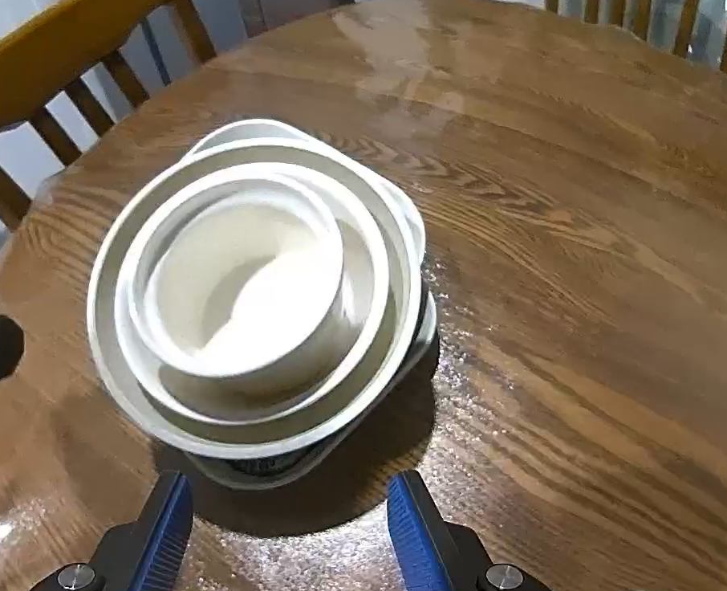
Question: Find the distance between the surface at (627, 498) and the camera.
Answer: 0.199 metres

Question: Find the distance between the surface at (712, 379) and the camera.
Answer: 0.232 metres

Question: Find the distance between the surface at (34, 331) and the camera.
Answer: 0.285 metres

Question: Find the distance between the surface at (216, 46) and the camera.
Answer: 1.209 metres

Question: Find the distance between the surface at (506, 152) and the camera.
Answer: 0.357 metres

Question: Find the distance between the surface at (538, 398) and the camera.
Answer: 0.234 metres

